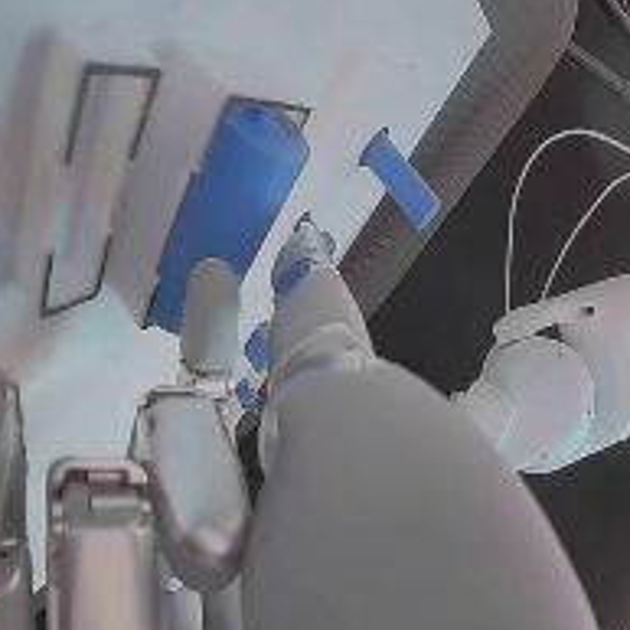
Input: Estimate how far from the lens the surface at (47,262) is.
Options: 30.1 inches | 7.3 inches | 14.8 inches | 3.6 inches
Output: 3.6 inches
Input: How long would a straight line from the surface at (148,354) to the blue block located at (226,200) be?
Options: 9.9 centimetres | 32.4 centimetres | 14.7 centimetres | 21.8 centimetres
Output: 9.9 centimetres
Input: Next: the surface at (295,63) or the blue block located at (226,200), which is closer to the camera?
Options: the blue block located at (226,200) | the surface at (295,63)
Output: the blue block located at (226,200)
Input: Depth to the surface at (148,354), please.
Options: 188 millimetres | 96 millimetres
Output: 188 millimetres
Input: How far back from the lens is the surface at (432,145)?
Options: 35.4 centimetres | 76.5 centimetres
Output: 35.4 centimetres
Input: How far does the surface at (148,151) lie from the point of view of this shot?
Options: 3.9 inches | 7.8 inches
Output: 3.9 inches
